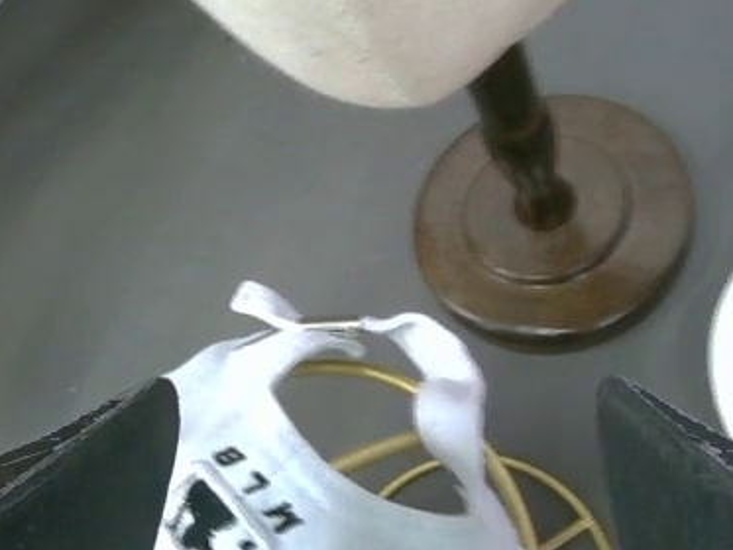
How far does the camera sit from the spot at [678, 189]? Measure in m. 0.40
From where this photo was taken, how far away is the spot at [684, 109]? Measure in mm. 438
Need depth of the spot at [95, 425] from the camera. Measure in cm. 11
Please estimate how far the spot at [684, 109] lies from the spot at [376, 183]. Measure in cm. 19
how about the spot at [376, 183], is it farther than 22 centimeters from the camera yes
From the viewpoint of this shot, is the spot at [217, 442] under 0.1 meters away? no
